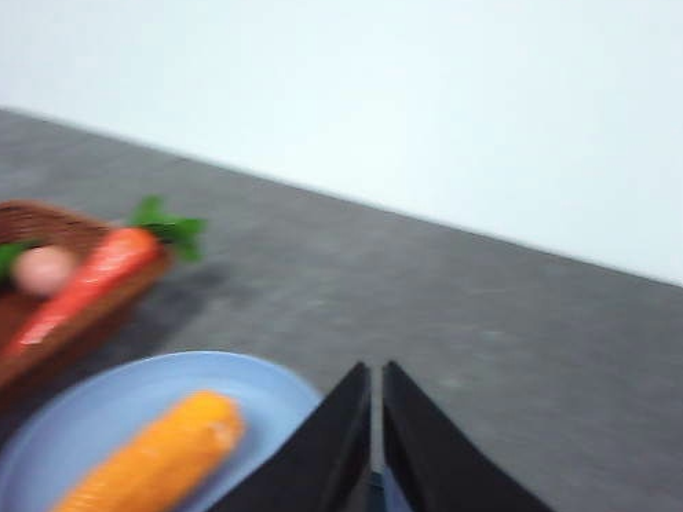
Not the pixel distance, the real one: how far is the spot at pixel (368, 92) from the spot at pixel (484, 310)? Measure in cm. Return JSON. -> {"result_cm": 29.6}
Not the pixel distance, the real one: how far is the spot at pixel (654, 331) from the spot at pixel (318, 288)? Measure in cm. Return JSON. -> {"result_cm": 33.3}
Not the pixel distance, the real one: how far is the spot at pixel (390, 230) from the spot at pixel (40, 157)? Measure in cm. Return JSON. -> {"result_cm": 48.0}
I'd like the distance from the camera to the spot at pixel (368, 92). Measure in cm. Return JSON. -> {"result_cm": 73.0}
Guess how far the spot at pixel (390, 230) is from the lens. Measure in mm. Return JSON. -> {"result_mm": 745}
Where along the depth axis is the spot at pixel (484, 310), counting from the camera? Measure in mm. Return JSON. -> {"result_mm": 611}
